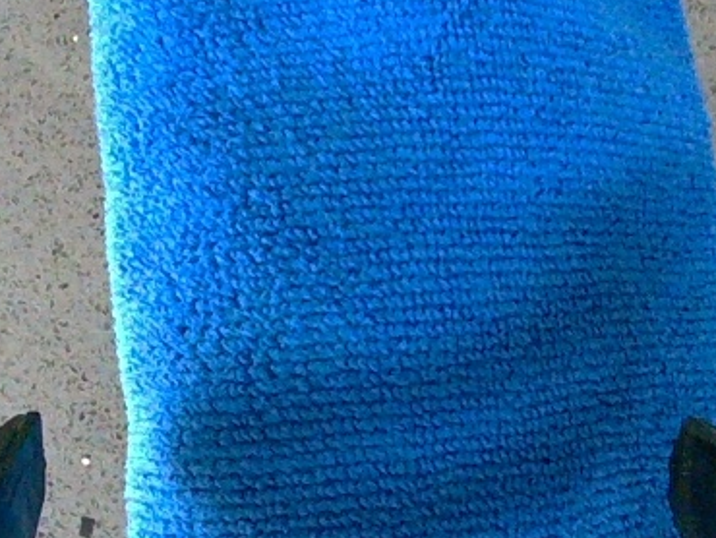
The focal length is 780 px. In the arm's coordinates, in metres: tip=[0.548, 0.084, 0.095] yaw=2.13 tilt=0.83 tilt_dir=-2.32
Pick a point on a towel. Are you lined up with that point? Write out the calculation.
Towel: pixel (413, 252)
Going straight down, the gripper lands at: (346, 446)
Error right in the picture: about 0.009 m
Error up in the picture: about 0.026 m
Picture right, in the arm's axes = (cos(yaw), sin(yaw)) = (cos(2.13), sin(2.13)) = (-0.531, 0.848)
Picture up, in the arm's axes = (-sin(yaw), cos(yaw)) = (-0.848, -0.531)
Move = error right * picture right + error up * picture up = 0.009 * (-0.531, 0.848) + 0.026 * (-0.848, -0.531) = (-0.027, -0.006) m
New position = tip + move = (0.548, 0.084) + (-0.027, -0.006) = (0.521, 0.078) m
Distance to move = sqrt((-0.027)^2 + (-0.006)^2) = 0.028 m
Lined up (within 0.02 m)? 0.028 >= 0.02, so no
